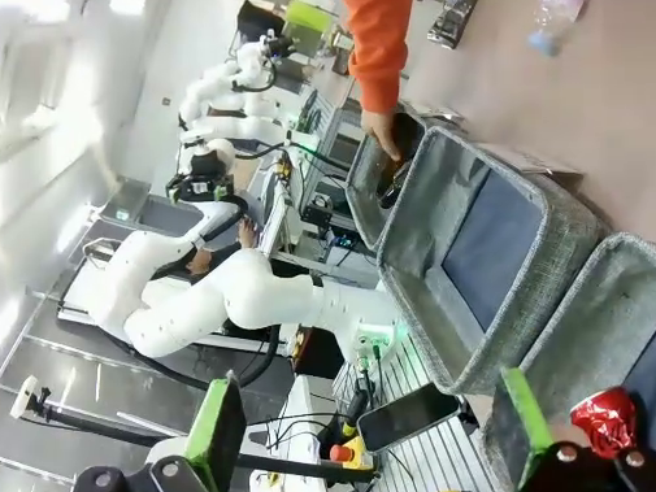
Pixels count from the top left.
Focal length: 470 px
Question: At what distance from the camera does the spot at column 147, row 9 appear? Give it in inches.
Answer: 163.5 in

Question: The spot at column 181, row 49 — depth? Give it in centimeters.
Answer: 510.5 cm

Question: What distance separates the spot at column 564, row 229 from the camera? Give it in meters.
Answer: 0.361 m

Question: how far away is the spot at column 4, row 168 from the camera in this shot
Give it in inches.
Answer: 98.5 in

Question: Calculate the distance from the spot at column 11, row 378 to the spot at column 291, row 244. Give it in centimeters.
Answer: 231.5 cm

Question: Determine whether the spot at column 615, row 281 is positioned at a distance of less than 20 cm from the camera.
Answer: no

